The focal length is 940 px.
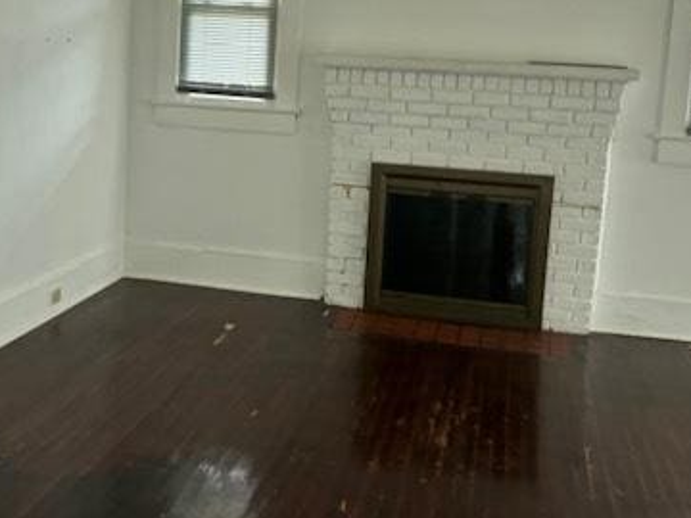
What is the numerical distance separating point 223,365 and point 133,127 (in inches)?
73.5

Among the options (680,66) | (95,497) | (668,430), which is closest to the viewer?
(95,497)

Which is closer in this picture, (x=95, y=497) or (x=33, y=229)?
(x=95, y=497)

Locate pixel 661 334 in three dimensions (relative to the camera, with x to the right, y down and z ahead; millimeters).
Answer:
(1644, 388, 5073)

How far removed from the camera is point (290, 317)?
499 cm

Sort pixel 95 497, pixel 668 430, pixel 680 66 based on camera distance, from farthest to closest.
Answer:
pixel 680 66 > pixel 668 430 > pixel 95 497

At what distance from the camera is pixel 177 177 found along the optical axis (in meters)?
5.42

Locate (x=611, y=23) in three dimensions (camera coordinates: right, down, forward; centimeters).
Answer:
(136, -121, 484)

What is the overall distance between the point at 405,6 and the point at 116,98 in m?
1.70

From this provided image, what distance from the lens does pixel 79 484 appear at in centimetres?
304

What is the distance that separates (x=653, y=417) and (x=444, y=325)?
1336 mm

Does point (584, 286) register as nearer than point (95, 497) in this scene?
No

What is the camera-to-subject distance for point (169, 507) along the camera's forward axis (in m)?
2.93

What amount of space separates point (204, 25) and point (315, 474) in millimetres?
2951

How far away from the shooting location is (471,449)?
3.52m

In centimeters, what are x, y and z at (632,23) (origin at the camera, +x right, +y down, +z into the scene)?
(146, -120, 482)

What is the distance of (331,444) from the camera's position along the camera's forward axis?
3475 millimetres

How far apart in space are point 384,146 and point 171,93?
50.4 inches

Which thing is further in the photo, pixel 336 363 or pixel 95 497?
pixel 336 363

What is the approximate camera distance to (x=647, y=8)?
15.7ft

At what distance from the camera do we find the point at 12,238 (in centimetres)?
426

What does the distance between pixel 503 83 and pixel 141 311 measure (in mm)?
2227

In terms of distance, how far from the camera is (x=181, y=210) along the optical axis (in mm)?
5455
